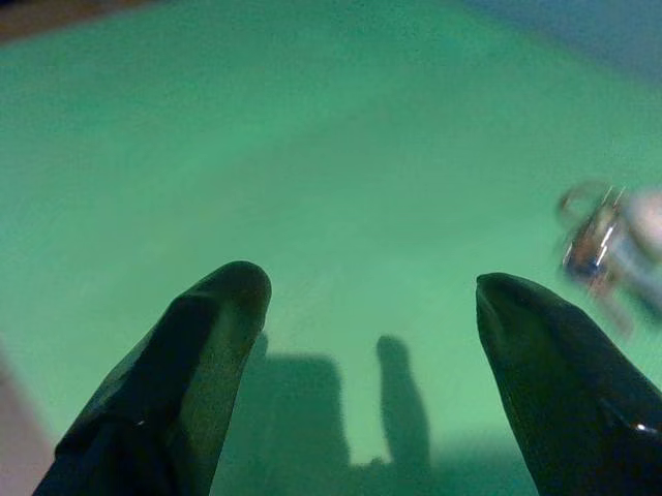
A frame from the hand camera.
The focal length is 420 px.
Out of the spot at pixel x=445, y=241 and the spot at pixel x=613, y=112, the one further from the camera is the spot at pixel x=613, y=112.
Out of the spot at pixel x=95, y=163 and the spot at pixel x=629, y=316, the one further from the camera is the spot at pixel x=95, y=163.
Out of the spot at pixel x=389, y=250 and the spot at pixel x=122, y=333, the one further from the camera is the spot at pixel x=389, y=250.
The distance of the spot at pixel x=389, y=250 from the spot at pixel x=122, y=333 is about 4.9 in.
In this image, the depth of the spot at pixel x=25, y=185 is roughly 8.6 in.
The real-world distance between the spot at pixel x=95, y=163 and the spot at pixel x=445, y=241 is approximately 7.6 in.
